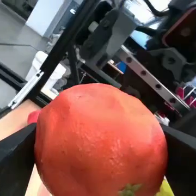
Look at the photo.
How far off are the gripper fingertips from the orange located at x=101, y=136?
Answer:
4.2cm
